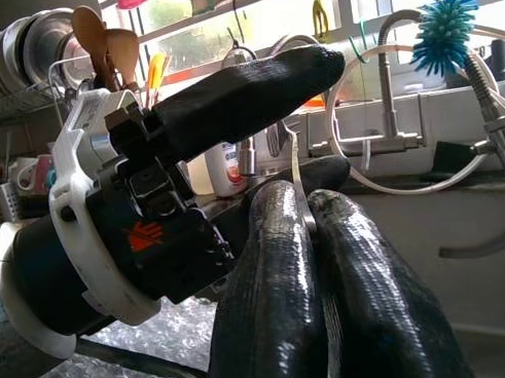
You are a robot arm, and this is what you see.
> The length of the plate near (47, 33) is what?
15.7cm
